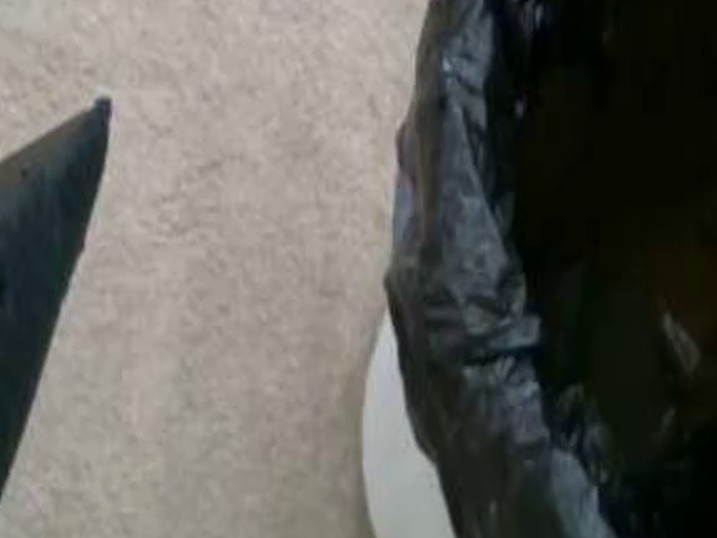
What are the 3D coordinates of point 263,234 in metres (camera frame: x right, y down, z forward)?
(-0.054, -0.016, 0.470)

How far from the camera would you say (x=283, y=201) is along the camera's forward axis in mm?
477

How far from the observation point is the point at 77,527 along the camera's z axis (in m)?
0.411

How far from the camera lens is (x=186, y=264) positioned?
1.496 ft

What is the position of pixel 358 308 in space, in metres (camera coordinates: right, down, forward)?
(0.000, 0.016, 0.470)

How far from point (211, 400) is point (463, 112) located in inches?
12.92

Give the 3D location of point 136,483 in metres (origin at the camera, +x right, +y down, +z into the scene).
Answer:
(-0.112, 0.080, 0.422)

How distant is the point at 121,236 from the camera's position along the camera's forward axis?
45.3 centimetres

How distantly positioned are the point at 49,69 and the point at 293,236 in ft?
0.524

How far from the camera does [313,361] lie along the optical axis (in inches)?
17.99

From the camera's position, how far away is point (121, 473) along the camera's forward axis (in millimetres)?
422

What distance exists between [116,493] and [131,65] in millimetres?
185

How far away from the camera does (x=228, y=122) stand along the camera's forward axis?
1.583 ft

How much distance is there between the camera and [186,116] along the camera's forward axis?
1.571 feet

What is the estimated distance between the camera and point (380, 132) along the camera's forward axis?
0.501 metres
